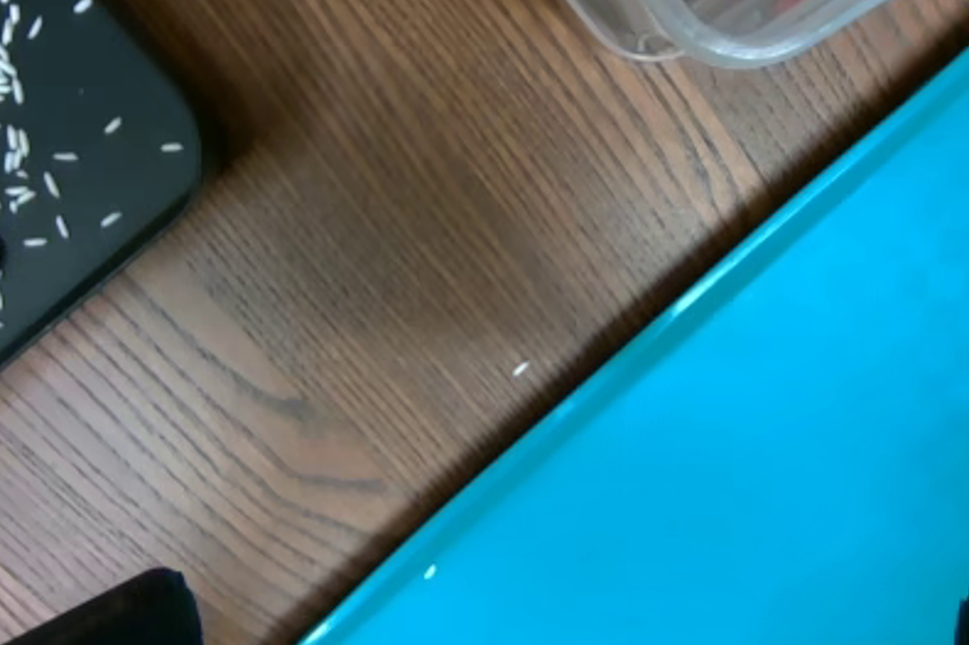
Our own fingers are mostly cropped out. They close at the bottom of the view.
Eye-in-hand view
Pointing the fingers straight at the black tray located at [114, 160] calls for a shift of 0.137 m to the left and 0.015 m up.
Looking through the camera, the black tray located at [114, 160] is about 0.233 m away.
